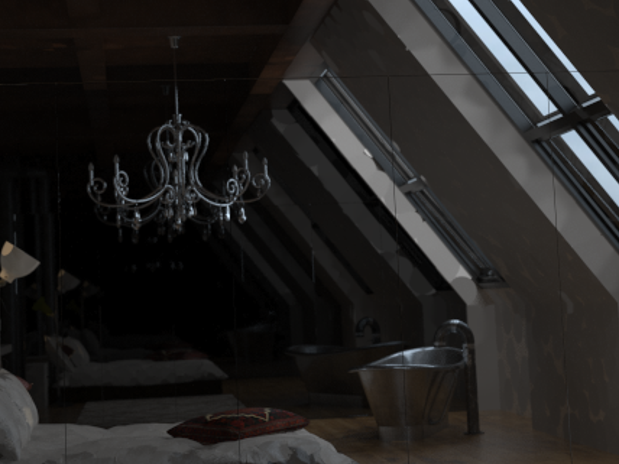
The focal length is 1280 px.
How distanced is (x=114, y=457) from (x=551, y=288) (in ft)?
6.08

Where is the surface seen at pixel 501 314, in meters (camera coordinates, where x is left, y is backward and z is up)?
(-0.77, -5.17, -0.33)

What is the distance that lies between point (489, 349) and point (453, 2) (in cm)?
141

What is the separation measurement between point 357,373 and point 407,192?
744 mm

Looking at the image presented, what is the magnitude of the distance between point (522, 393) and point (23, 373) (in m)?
1.96

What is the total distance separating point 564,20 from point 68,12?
79.5 inches

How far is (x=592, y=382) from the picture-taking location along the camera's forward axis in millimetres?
5203

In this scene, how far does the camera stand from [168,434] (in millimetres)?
4957

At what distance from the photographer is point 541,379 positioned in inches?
204

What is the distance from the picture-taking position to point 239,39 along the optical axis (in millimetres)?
5083

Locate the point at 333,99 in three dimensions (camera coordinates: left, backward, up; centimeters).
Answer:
(-10, -512, 53)

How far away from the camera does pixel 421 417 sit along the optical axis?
5.10 m

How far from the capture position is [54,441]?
4.90 m

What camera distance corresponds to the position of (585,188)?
5.25 meters

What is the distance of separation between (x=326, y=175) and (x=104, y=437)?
1329 mm

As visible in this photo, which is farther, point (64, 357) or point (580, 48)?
point (580, 48)

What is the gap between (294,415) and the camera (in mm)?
5027

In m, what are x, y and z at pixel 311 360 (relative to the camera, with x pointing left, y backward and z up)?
(-0.01, -5.05, -0.50)

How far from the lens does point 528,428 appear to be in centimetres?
516

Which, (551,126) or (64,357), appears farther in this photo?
(551,126)
